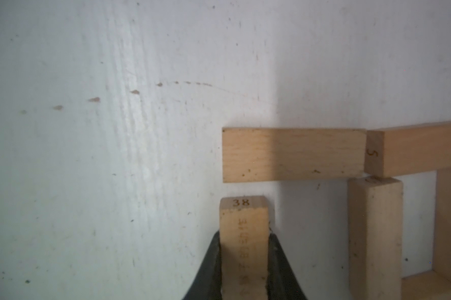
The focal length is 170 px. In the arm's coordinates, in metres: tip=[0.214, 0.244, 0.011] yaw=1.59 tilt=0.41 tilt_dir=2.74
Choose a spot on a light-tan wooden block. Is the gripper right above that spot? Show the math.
Light-tan wooden block: pixel (263, 154)
Going straight down, the gripper lands at: (244, 244)
Offset right in the image: about 0.008 m
Offset up in the image: about 0.049 m
Image right, in the arm's axes = (cos(yaw), sin(yaw)) = (cos(1.59), sin(1.59)) = (-0.019, 1.000)
Image up, in the arm's axes = (-sin(yaw), cos(yaw)) = (-1.000, -0.019)
Move = offset right * image right + offset up * image up = 0.008 * (-0.019, 1.000) + 0.049 * (-1.000, -0.019) = (-0.049, 0.007) m
New position = tip + move = (0.214, 0.244) + (-0.049, 0.007) = (0.165, 0.251) m
Distance to move = sqrt((-0.049)^2 + 0.007^2) = 0.049 m
Lined up (within 0.02 m)? 0.049 >= 0.02, so no
